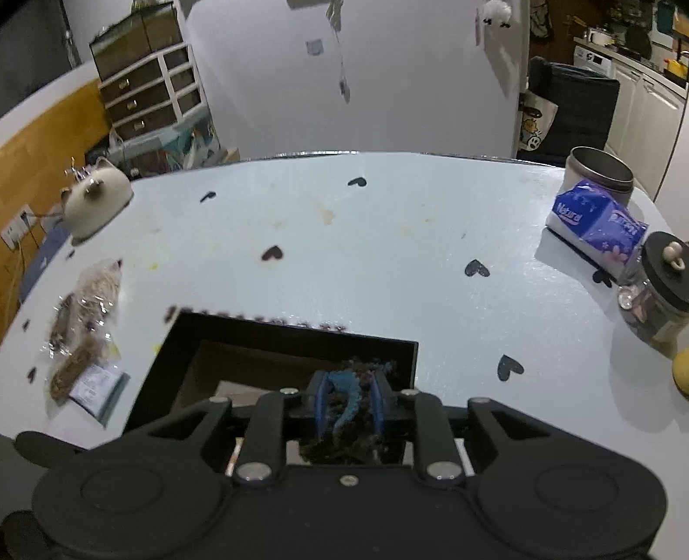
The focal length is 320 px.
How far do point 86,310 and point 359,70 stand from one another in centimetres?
101.4

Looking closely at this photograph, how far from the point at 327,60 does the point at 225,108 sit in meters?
0.46

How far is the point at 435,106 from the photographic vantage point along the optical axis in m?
0.95

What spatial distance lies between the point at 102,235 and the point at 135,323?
1.046 feet

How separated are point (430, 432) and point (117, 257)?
0.57m

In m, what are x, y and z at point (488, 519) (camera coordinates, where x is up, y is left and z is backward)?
(-0.038, -0.023, -0.038)

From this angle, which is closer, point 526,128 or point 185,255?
point 185,255

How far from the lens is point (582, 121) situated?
0.84 m

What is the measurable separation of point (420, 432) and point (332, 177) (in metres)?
0.46

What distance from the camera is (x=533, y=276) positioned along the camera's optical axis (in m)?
0.30

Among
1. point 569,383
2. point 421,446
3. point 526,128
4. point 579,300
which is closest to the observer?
point 421,446

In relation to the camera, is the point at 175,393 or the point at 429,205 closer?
the point at 175,393

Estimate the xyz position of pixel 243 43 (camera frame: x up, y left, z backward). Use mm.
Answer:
(842, 358, -884)

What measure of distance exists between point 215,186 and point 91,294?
0.945ft

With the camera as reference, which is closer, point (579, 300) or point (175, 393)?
point (175, 393)

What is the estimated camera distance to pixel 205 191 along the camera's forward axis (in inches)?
20.87

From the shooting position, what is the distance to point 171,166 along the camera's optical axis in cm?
95.8

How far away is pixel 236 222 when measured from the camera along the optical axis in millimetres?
445

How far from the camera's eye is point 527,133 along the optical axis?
3.151 ft

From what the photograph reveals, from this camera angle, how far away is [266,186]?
49.9cm

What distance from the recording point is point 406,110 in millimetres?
987

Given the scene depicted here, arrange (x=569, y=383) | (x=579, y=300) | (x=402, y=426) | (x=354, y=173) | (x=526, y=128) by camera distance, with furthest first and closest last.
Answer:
1. (x=526, y=128)
2. (x=354, y=173)
3. (x=579, y=300)
4. (x=569, y=383)
5. (x=402, y=426)

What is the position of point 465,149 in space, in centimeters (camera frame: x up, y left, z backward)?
(47.3, -43.0, -104.3)
